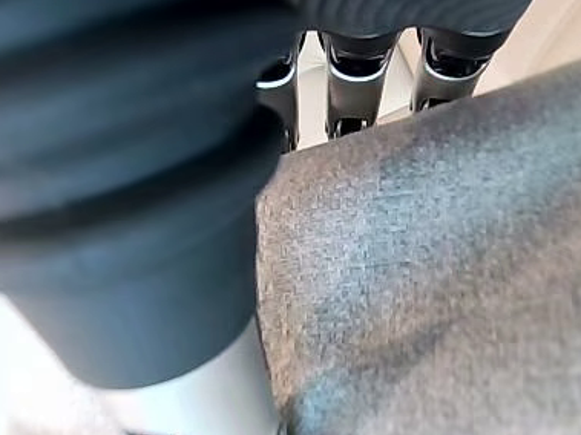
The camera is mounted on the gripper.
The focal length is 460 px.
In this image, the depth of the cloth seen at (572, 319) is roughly 8.9 cm.
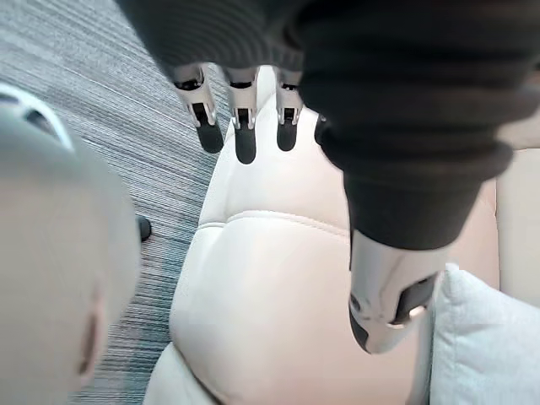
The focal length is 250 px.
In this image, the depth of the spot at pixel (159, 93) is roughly 62.1 cm.
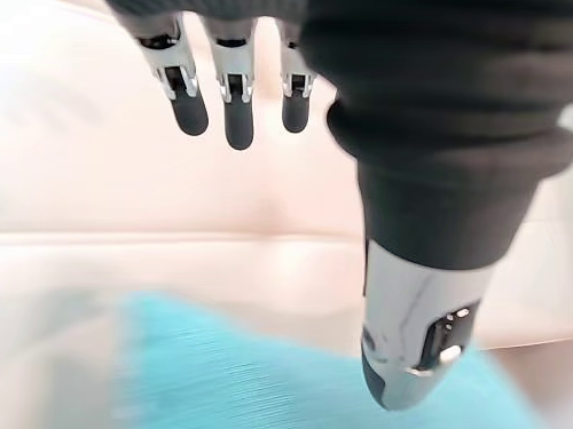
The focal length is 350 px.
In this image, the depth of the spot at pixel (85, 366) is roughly 19.9 cm.
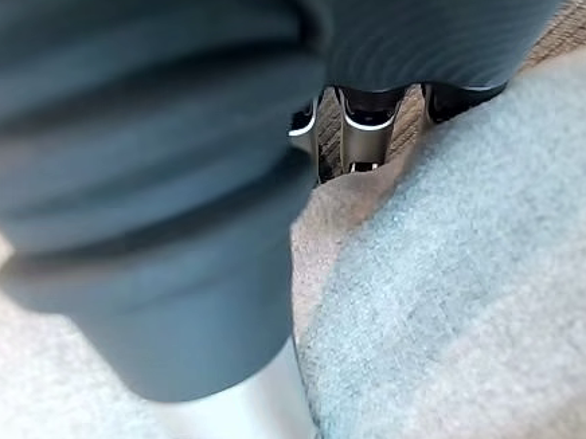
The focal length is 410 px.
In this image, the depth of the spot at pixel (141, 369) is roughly 7.0 cm.
